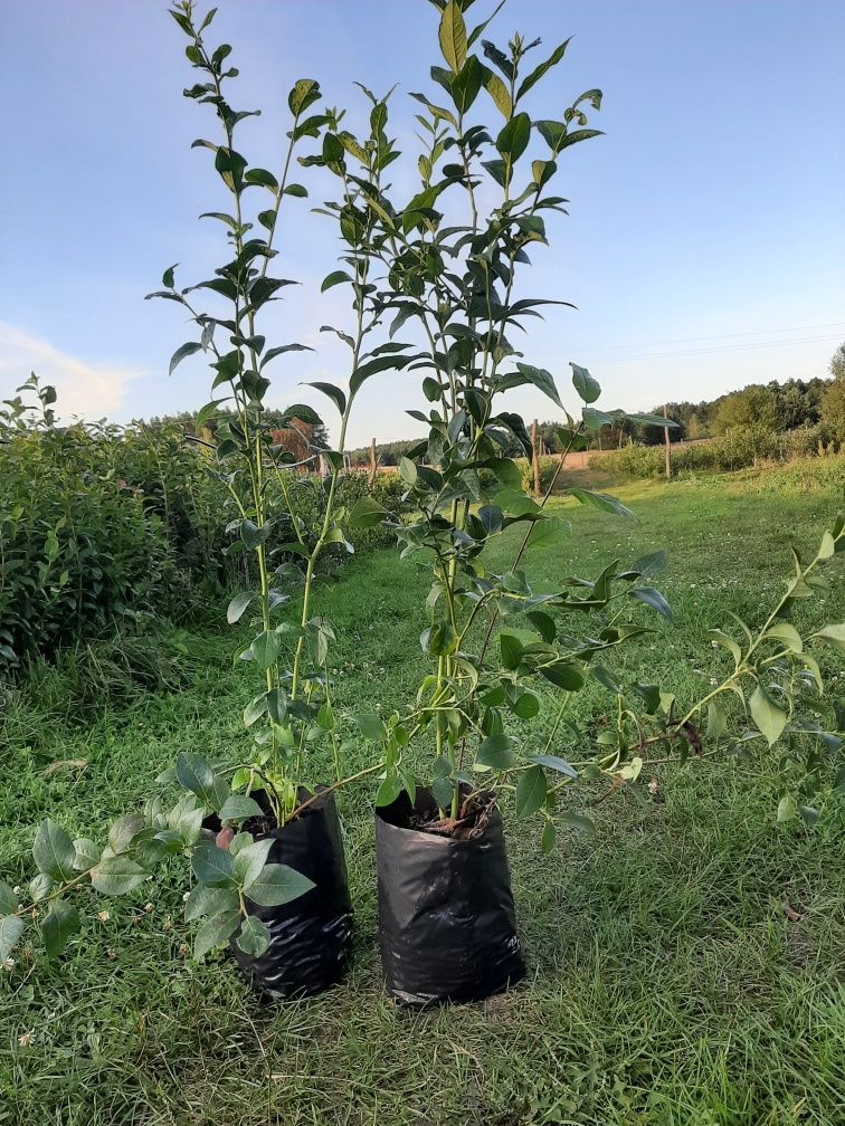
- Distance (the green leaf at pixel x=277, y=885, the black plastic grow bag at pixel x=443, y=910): 339 mm
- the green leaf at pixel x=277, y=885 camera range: 841 mm
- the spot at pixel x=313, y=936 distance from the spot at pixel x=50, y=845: 434 mm
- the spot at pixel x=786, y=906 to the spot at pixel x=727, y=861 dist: 118 mm
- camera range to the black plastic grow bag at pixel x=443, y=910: 1108 mm
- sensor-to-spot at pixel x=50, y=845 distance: 875 mm
